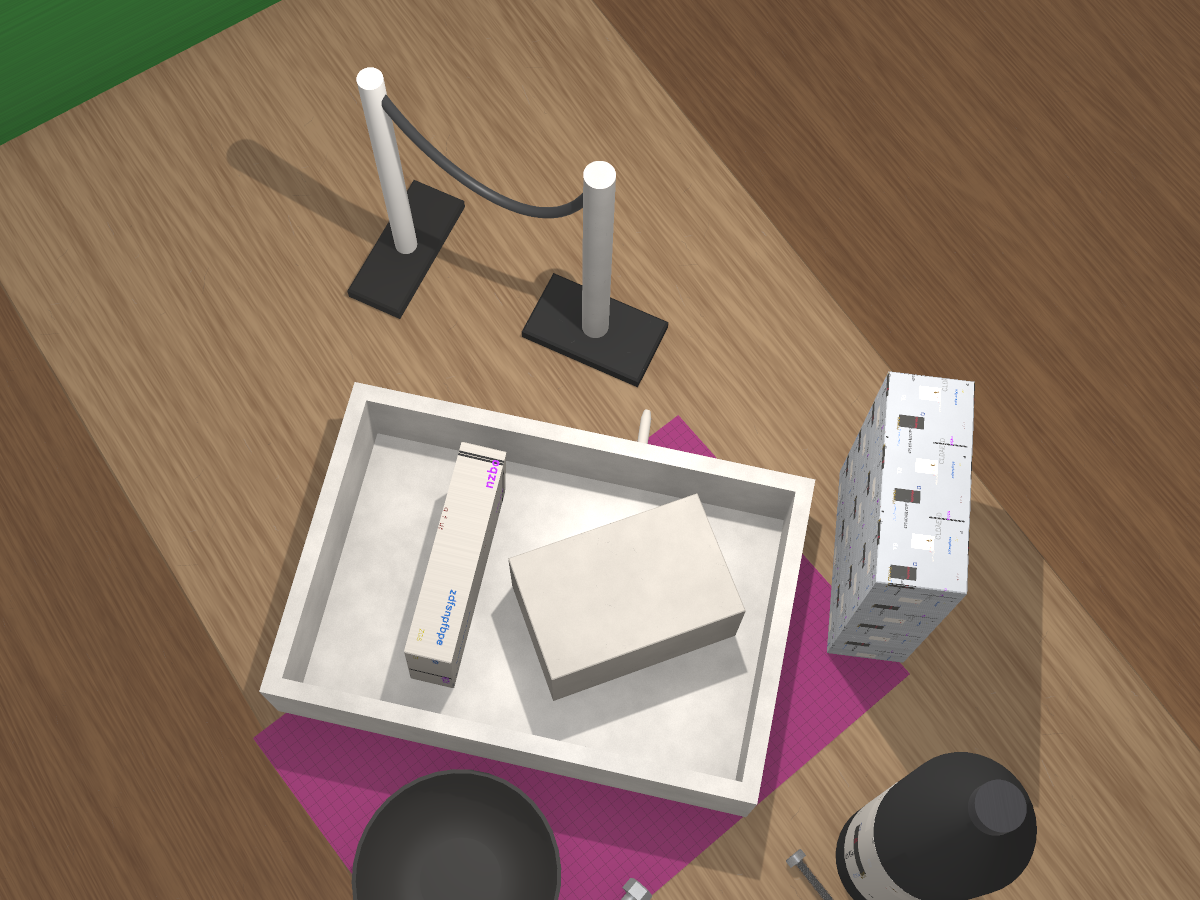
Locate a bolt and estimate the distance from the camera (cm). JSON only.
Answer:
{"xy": [807, 873], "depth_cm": 112.4}

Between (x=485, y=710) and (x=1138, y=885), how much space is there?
52.4 centimetres

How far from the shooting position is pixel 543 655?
1.107 metres

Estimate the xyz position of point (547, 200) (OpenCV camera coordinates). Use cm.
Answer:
(-4.8, -22.8, 134.3)

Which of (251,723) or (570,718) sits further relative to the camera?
(251,723)

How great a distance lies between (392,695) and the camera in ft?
3.854

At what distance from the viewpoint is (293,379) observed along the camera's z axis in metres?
1.275

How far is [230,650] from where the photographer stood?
118.9 cm

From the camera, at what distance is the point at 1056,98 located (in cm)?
226.2

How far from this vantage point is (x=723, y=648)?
119.3cm

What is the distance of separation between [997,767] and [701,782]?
242 millimetres

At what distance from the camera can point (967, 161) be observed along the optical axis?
7.280ft

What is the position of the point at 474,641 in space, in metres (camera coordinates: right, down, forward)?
(-0.102, 0.155, 1.192)

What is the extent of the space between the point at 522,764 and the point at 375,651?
152 millimetres

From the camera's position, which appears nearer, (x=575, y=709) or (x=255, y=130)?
(x=575, y=709)

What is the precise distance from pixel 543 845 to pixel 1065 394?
1.259m

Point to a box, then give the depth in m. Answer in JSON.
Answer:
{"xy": [456, 565], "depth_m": 1.114}

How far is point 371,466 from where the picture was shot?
124.4 centimetres

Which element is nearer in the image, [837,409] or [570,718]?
[570,718]
